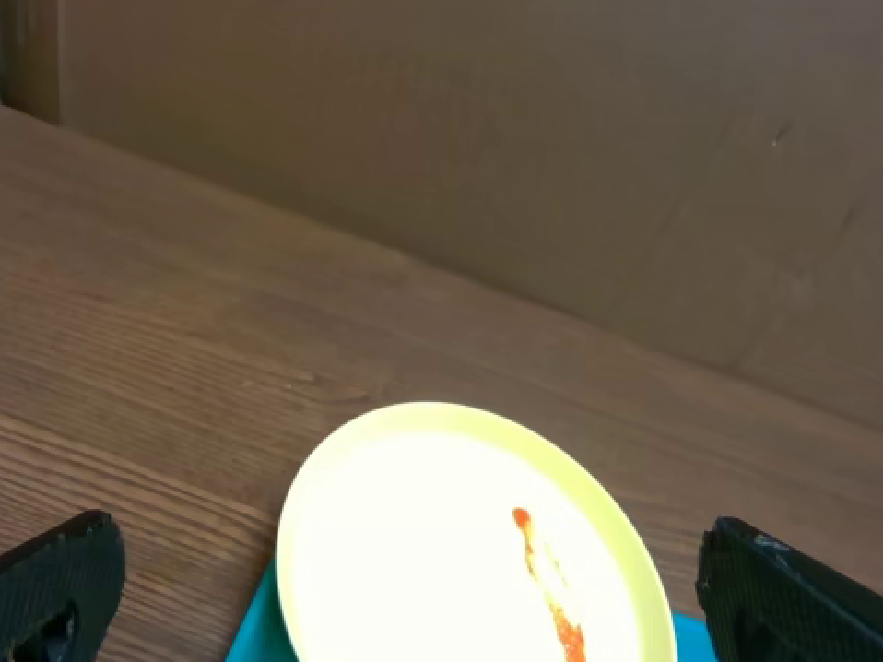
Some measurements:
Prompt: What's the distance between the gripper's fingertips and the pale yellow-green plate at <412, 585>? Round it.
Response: 8 in

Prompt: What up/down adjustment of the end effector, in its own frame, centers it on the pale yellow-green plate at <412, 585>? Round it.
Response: down: 6 in

